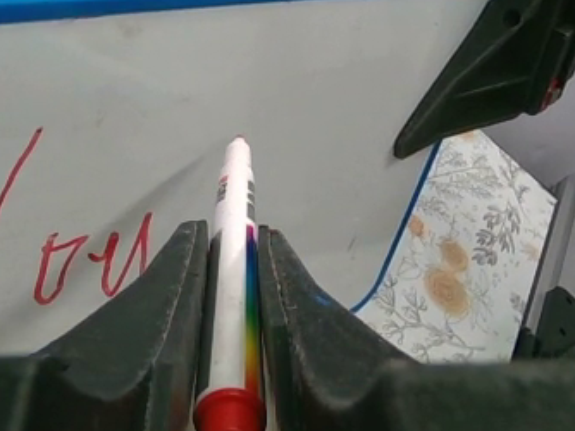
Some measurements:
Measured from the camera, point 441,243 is 53.1 cm away.
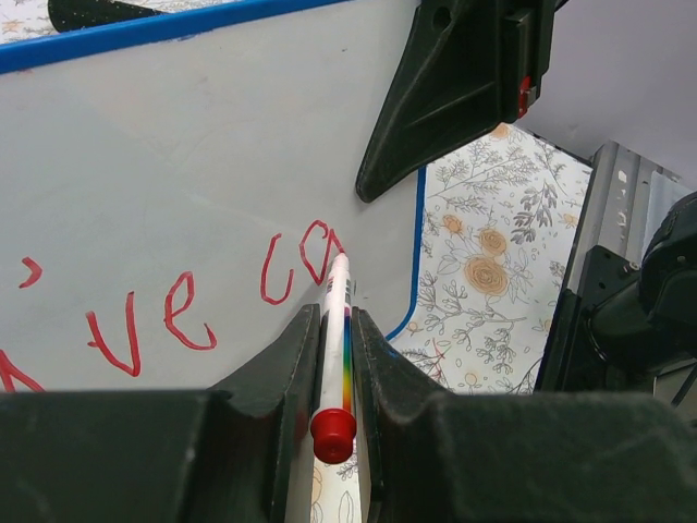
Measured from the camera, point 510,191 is 42.8 cm away.
